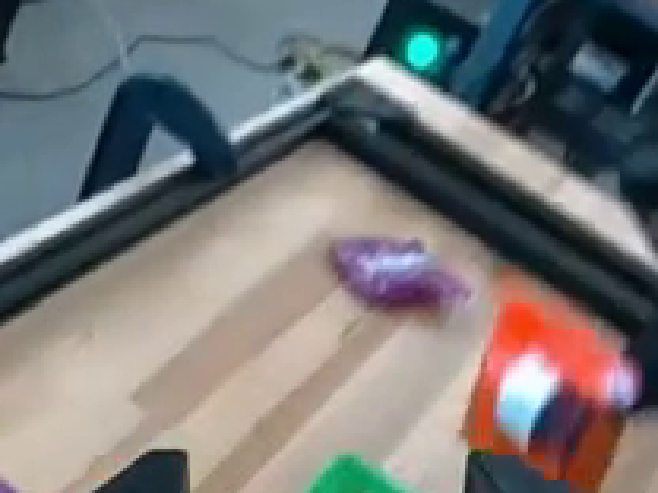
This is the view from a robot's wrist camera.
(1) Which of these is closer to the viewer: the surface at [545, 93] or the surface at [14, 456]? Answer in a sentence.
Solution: Between the surface at [545, 93] and the surface at [14, 456], the one more in the foreground is the surface at [14, 456].
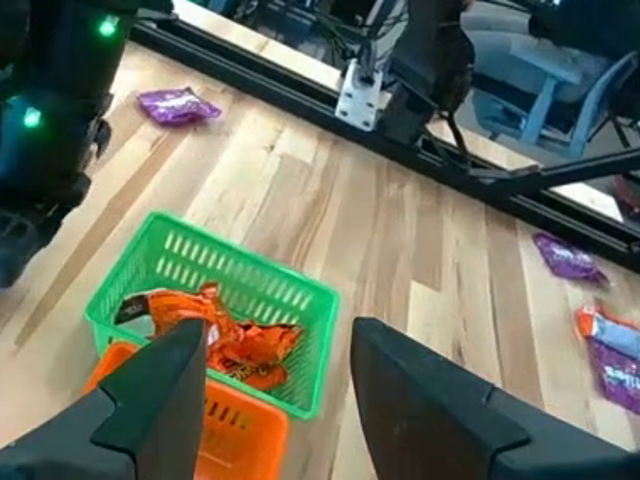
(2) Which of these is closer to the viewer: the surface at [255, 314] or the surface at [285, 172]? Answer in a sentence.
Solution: Between the surface at [255, 314] and the surface at [285, 172], the one more in the foreground is the surface at [255, 314].
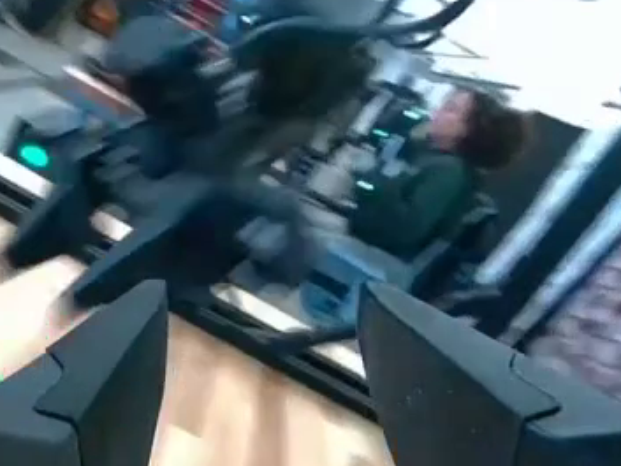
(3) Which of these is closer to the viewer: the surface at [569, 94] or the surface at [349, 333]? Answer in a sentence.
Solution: Between the surface at [569, 94] and the surface at [349, 333], the one more in the foreground is the surface at [349, 333].
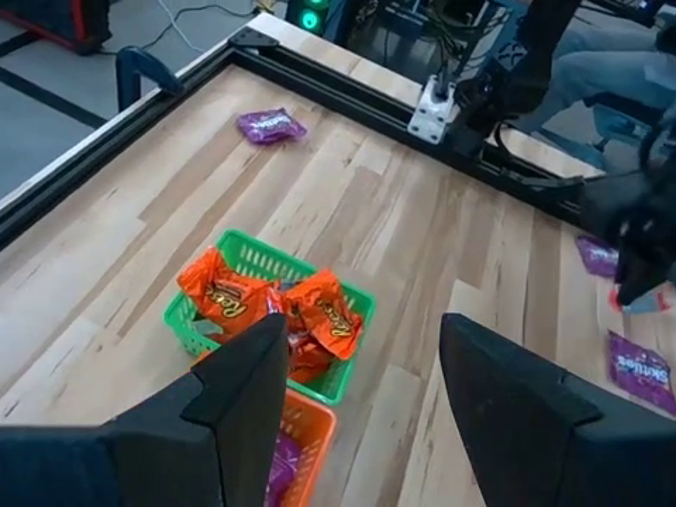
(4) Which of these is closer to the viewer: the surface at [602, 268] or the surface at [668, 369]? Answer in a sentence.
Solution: Between the surface at [602, 268] and the surface at [668, 369], the one more in the foreground is the surface at [668, 369].
